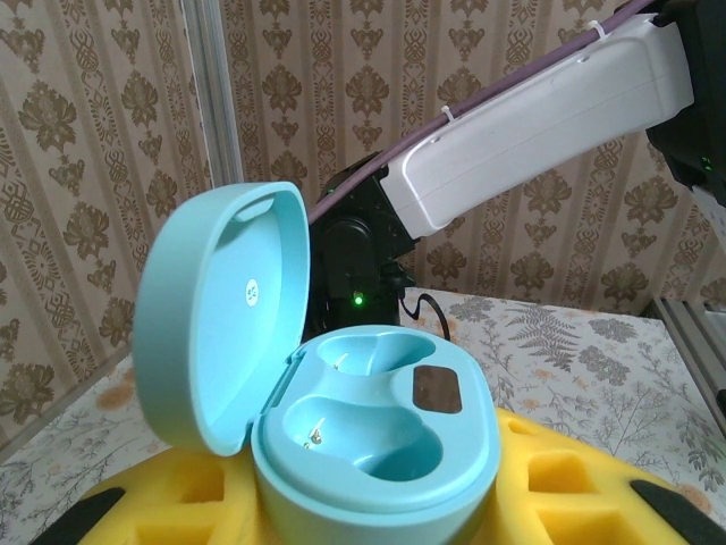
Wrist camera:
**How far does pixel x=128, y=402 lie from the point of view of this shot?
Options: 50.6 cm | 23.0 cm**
50.6 cm

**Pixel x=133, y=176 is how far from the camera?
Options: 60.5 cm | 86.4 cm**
60.5 cm

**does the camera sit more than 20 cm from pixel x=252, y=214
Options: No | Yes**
No

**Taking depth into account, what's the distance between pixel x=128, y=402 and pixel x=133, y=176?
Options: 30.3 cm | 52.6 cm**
30.3 cm

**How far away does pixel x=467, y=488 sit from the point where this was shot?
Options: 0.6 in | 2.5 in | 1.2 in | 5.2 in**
2.5 in

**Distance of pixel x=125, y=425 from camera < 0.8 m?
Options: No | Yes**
Yes

